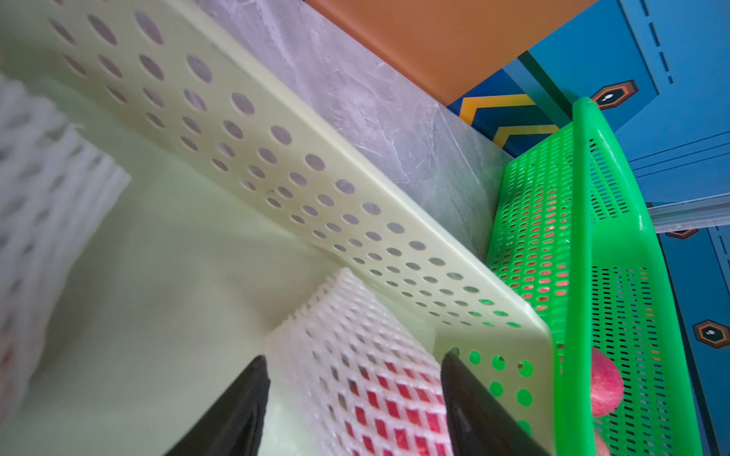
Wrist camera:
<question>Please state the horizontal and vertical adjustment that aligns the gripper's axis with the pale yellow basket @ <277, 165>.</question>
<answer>Left by 1.3 inches; up by 2.4 inches</answer>
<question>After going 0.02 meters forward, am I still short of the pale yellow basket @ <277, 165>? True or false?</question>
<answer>True</answer>
